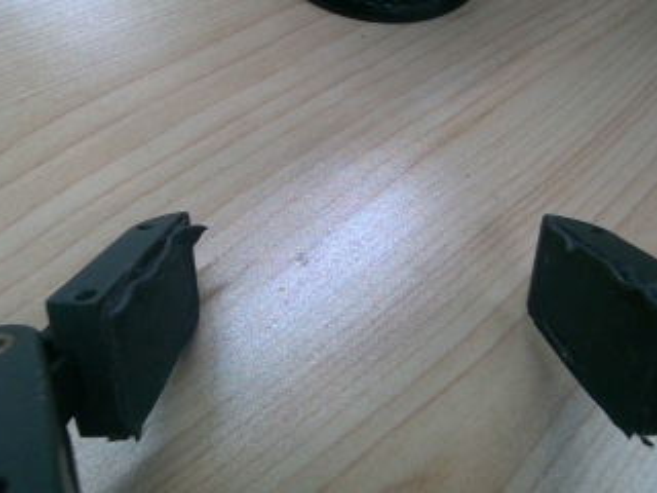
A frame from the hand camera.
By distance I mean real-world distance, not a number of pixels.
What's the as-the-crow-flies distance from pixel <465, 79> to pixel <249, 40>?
around 7.2 cm
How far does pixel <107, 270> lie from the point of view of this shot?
around 7.0 cm
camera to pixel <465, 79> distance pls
around 14.5 cm
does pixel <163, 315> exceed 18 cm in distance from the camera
no
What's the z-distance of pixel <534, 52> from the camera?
around 15.3 cm
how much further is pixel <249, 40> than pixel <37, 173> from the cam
around 2.7 cm
